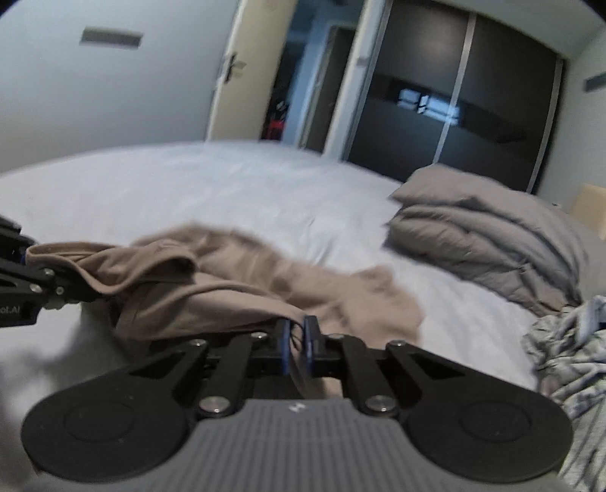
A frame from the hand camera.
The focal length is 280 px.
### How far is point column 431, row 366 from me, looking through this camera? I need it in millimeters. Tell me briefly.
From the viewpoint of this photo, point column 431, row 366 is 75 millimeters away.

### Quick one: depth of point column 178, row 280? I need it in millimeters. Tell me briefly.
Point column 178, row 280 sits 146 millimeters from the camera.

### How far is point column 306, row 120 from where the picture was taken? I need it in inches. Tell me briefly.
Point column 306, row 120 appears at a camera distance of 140.8 inches.

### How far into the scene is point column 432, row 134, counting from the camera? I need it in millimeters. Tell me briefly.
In camera coordinates, point column 432, row 134 has a depth of 2063 millimeters.

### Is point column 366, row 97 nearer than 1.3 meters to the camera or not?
no

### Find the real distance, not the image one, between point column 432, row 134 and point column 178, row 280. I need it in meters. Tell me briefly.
The Euclidean distance from point column 432, row 134 to point column 178, row 280 measures 2.481 meters.

